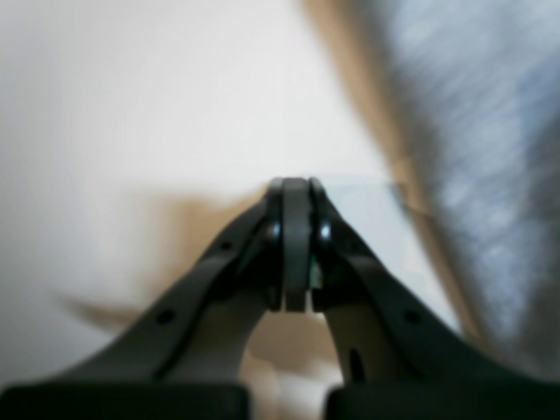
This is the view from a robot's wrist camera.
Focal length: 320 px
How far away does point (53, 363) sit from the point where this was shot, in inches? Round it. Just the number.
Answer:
10
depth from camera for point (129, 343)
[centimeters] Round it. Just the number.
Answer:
6
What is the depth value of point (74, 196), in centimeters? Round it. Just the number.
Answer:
16
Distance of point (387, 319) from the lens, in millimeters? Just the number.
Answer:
61
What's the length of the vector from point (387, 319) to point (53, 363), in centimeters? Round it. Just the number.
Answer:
30
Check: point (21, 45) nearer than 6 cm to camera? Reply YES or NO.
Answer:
NO
